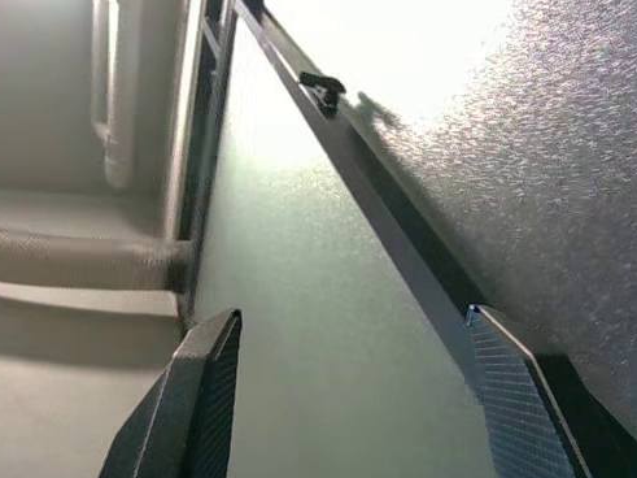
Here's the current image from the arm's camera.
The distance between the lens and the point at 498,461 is 0.095 meters.
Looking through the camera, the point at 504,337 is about 0.094 meters away.
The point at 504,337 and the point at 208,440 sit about 0.054 meters from each other.
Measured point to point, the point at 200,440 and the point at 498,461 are 0.055 meters apart.
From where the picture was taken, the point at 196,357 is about 0.085 meters away.
